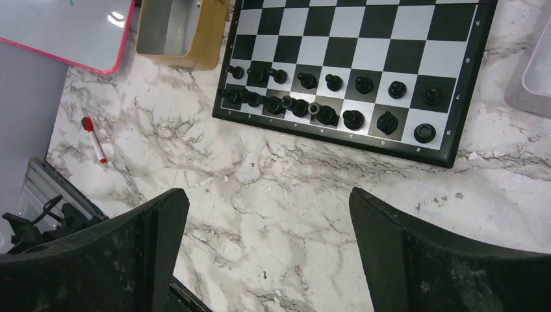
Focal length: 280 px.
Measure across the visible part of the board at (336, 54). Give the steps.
Actual size ≈ 28.0 cm
Edge pixels: (230, 32), (474, 84)
Size in pixels = √((474 − 230)² + (84 − 32)²) = 249 px
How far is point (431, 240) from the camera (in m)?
0.077
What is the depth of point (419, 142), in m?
0.257
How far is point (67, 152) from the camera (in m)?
0.584
